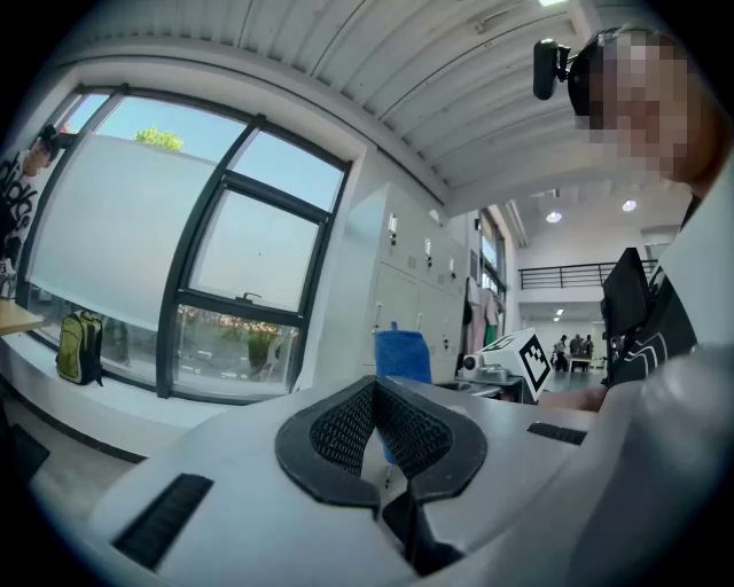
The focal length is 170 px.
<question>How much farther from the viewer is pixel (240, 259) than pixel (345, 402)?
A) 618mm
B) 395mm
C) 966mm
D) 1509mm</question>
<answer>C)</answer>
<question>What depth would a depth sensor at the camera report for pixel (462, 174)?
A) 1649mm
B) 1113mm</question>
<answer>A)</answer>
<question>Given pixel (411, 406) and pixel (330, 299), return the one closer to the camera.
A) pixel (330, 299)
B) pixel (411, 406)</question>
<answer>B)</answer>
<question>Camera-to-pixel (400, 287) range?
A) 528mm
B) 329mm
C) 1367mm
D) 850mm</question>
<answer>D)</answer>
<question>What depth would a depth sensor at the camera report for pixel (470, 407)?
A) 39mm
B) 189mm
C) 66mm
D) 112mm</question>
<answer>C)</answer>
